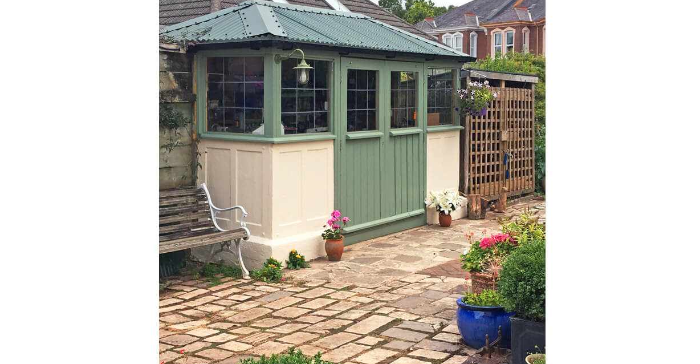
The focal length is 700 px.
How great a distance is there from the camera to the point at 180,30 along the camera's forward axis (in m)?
8.34

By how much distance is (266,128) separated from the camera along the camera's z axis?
7.66 m

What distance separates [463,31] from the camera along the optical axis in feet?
122

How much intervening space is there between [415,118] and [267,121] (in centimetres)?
314

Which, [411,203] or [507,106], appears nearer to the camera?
[411,203]

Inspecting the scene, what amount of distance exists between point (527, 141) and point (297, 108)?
6499 mm

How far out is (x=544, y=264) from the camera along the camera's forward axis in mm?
4042

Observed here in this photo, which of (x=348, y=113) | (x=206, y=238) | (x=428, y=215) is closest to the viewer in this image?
(x=206, y=238)

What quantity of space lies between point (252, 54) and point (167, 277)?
2.60m

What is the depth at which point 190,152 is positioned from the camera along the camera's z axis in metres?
8.26

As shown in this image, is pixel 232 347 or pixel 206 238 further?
pixel 206 238

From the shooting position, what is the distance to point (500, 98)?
12.1 meters

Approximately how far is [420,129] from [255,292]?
4252 mm

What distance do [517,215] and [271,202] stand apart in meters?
4.79

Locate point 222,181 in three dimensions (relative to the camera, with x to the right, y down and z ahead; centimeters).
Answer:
(-149, -1, 817)

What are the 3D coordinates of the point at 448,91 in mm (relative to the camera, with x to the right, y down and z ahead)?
(1561, -1426, 10982)

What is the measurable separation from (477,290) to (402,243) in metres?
3.61

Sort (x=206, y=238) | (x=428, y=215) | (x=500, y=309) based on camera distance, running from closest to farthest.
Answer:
(x=500, y=309) < (x=206, y=238) < (x=428, y=215)

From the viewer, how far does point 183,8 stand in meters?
11.0

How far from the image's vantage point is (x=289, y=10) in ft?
28.0

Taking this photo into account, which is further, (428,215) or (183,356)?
(428,215)

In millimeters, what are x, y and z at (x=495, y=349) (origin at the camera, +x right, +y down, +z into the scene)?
(960, 1107, 4601)

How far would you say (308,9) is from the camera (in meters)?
8.94
